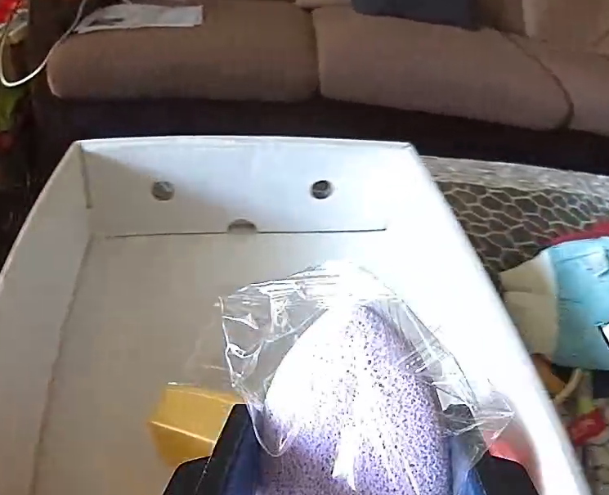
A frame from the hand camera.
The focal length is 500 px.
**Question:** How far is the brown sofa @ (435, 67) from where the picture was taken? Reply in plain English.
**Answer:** The z-distance from the camera to the brown sofa @ (435, 67) is 109.0 cm.

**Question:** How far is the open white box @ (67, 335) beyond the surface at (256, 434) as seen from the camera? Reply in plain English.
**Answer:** The front-to-back separation from the surface at (256, 434) back to the open white box @ (67, 335) is 26.4 cm.

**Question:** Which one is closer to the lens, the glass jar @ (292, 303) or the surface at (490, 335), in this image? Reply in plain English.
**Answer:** I don't see any glass jar in this image.

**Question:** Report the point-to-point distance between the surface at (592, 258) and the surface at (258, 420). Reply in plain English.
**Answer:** In the real scene, the surface at (592, 258) and the surface at (258, 420) are separated by 39.1 cm, point to point.

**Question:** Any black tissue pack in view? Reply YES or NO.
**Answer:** NO

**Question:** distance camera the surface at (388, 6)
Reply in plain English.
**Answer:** The range from the camera to the surface at (388, 6) is 126.8 cm.

